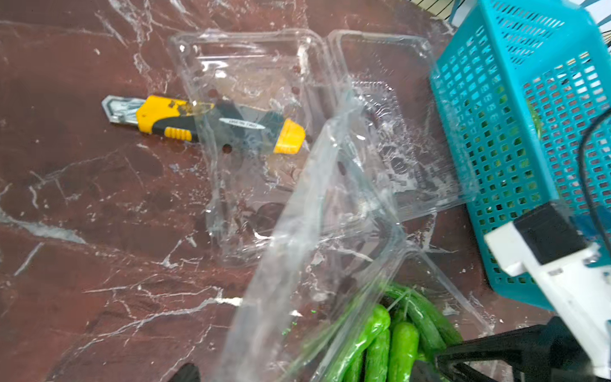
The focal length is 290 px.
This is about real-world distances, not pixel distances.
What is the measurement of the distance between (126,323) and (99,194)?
0.09 meters

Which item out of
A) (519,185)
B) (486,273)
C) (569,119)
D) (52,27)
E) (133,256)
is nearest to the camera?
(133,256)

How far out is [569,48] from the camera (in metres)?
0.42

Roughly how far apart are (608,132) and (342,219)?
15.78 inches

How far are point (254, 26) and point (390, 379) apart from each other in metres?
0.33

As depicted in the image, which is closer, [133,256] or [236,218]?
[133,256]

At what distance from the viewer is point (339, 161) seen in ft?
0.99

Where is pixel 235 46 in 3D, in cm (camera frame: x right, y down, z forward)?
(-6.9, -13.1, 28.9)

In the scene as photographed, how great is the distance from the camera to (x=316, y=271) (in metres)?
0.26

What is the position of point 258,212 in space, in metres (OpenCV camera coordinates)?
(-0.041, 0.018, 0.248)

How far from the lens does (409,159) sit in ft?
1.13

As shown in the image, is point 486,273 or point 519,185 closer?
point 519,185

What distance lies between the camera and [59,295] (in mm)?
178

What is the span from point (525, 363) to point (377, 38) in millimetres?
354

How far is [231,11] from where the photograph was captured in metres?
0.30

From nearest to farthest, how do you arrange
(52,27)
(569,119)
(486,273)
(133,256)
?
(133,256), (52,27), (486,273), (569,119)

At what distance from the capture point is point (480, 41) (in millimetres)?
317

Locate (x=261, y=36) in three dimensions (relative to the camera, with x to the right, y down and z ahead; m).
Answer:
(-0.046, -0.146, 0.304)

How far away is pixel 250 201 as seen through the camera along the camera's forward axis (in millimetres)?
248

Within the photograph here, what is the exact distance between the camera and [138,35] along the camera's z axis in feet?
0.82

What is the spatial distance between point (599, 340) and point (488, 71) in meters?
0.25

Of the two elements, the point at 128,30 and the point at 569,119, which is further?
the point at 569,119

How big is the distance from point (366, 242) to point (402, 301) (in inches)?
2.40
